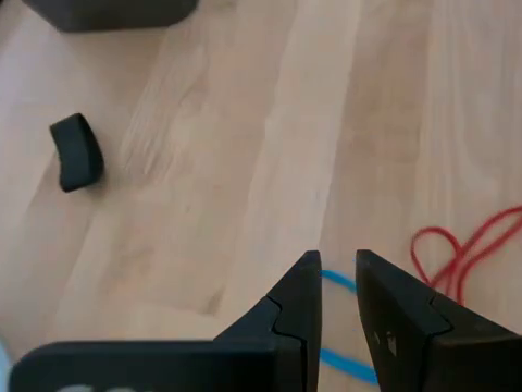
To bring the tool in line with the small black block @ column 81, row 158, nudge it left.
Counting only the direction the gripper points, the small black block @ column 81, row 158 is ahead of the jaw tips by 4 inches.
